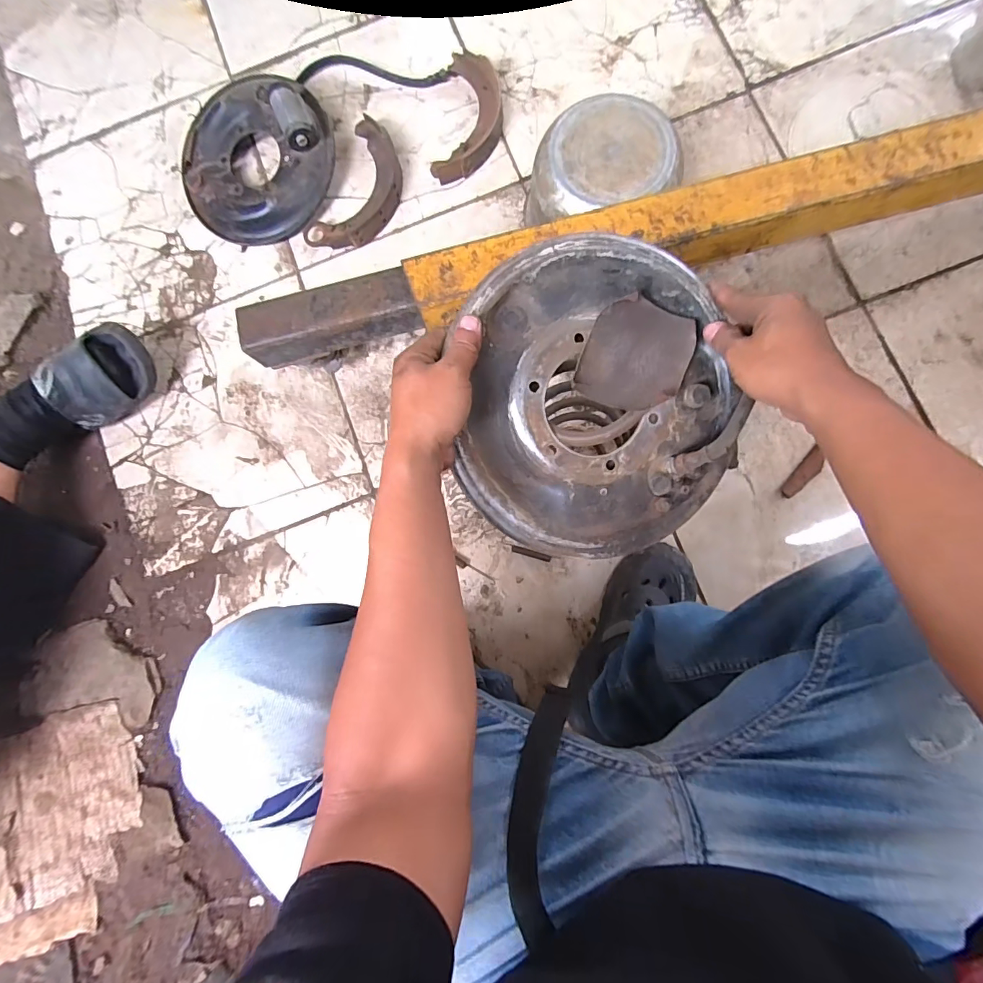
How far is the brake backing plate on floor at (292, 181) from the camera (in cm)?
75.3
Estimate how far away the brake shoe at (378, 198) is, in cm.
76.2
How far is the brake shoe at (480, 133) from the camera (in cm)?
75.7
